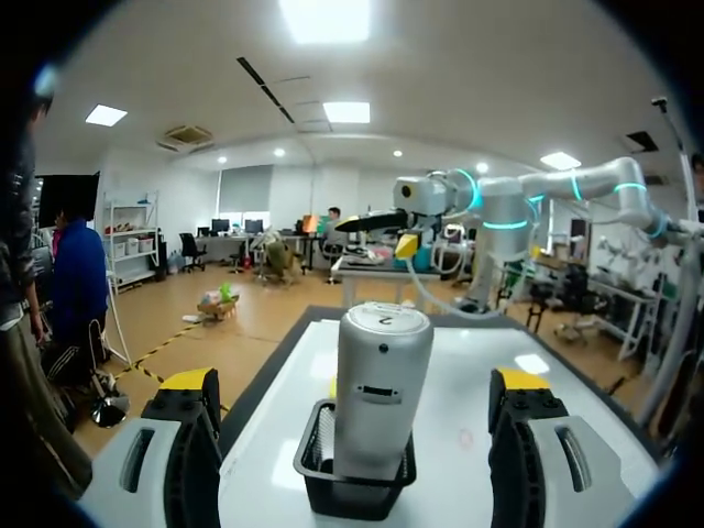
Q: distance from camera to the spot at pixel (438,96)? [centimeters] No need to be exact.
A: About 201 cm
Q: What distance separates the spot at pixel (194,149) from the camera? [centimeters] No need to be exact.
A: About 328 cm
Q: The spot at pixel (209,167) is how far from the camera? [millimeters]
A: About 4409 mm
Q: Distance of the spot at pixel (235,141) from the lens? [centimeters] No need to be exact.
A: About 342 cm
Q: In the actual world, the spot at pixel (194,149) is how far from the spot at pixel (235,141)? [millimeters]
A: About 972 mm
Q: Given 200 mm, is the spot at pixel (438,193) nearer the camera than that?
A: Nope
